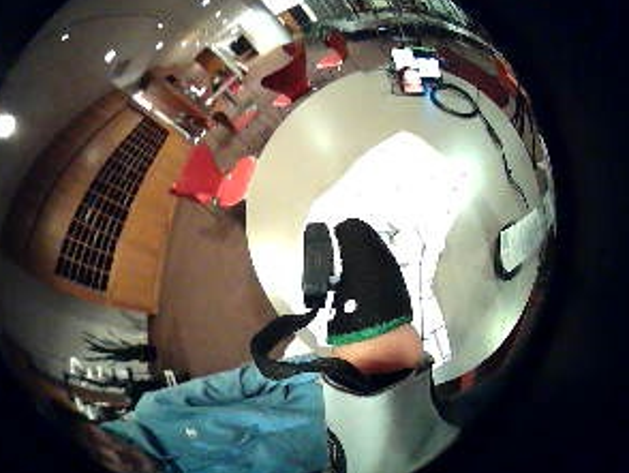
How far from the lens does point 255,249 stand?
1.328 ft

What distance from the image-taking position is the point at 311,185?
1.348ft

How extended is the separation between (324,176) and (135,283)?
305.9cm

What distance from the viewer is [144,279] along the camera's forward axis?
5.556ft

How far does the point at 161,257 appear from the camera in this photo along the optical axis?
6.782 ft

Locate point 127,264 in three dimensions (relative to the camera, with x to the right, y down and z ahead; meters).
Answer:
(-2.759, 0.537, 1.460)

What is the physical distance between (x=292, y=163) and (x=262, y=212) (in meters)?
0.174

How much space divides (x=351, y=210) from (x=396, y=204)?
9.2 centimetres

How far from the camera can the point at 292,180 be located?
439 mm

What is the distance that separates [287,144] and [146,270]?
9.842 ft

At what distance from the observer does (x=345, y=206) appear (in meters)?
0.357

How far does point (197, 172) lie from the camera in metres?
1.112

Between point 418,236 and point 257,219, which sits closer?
point 418,236

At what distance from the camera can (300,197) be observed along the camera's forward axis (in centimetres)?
40.9

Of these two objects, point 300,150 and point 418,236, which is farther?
point 300,150

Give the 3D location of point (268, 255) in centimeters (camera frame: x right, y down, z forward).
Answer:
(-10.7, 4.7, 38.5)

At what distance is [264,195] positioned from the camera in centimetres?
46.0

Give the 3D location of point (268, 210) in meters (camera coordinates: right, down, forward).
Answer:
(-0.123, -0.070, 0.434)

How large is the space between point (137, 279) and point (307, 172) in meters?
3.021

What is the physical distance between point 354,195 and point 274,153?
1.081 ft
